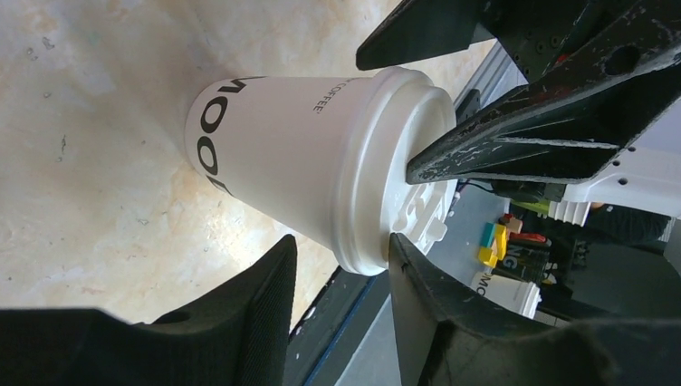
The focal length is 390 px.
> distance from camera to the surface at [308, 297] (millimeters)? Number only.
340
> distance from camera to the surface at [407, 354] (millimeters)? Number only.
96
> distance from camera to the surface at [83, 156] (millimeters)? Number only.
168
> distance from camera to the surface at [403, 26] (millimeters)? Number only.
181
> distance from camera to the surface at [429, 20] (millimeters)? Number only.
182
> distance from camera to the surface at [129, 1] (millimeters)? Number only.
167
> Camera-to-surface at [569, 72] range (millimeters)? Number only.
124
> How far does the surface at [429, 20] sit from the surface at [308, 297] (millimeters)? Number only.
243
